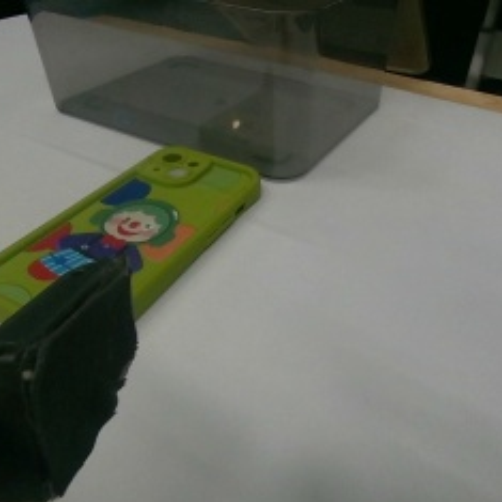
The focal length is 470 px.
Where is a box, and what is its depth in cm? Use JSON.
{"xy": [204, 75], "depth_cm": 27.5}
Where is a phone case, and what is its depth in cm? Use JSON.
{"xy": [150, 218], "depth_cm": 24.3}
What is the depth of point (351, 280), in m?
0.227
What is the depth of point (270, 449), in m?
0.161
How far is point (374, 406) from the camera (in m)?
0.174
